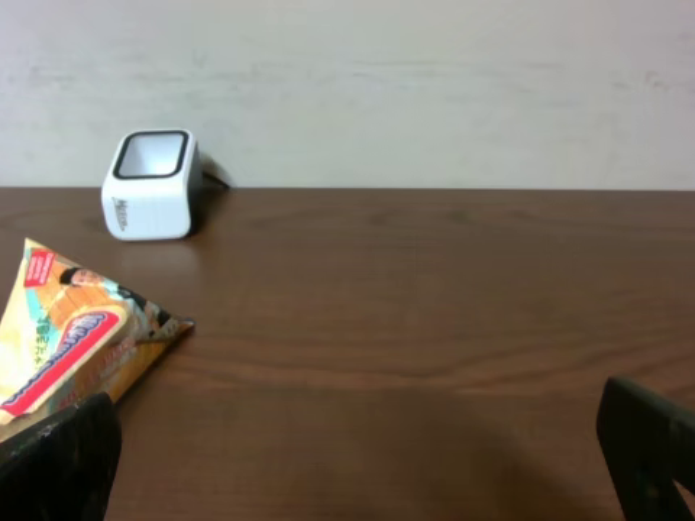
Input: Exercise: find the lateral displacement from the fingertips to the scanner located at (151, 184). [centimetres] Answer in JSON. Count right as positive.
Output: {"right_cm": -20.0}
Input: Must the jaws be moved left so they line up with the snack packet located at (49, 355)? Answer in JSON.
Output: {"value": true}
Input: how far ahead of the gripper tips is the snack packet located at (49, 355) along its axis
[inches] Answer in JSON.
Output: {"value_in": 6.4}
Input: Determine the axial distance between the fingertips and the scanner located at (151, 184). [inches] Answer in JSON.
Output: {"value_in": 15.0}
